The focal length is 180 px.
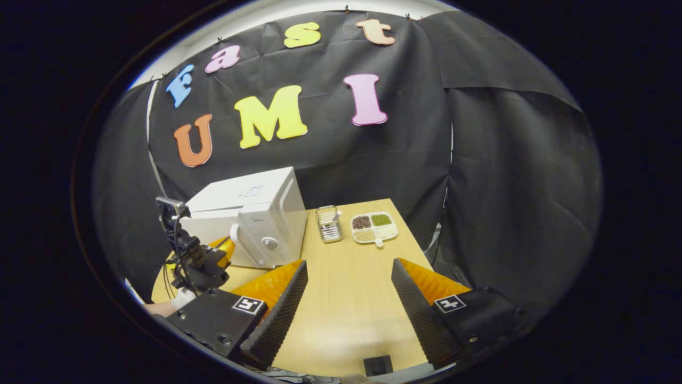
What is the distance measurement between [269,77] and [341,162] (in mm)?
651

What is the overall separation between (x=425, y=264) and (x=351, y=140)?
0.651 metres

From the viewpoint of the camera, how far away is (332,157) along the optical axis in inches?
31.12

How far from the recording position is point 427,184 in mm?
865

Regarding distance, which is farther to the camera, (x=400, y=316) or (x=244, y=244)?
(x=244, y=244)

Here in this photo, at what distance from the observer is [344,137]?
743mm

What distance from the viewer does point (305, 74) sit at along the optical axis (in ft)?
1.959

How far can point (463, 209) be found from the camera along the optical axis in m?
0.797

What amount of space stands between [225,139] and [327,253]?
822 millimetres

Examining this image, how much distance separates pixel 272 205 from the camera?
394 mm

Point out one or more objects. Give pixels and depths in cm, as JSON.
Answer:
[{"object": "desk", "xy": [351, 298], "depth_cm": 37.1}]

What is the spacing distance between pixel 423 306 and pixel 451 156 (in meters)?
0.956

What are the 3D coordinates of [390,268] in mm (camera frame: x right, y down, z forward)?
(136, 238, 451)

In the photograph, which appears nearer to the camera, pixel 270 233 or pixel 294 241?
pixel 270 233

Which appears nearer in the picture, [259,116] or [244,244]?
[244,244]

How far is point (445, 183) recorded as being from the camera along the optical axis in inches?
34.39

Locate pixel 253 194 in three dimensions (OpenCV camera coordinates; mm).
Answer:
(-258, -8, 438)

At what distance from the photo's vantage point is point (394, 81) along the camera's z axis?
0.604 metres
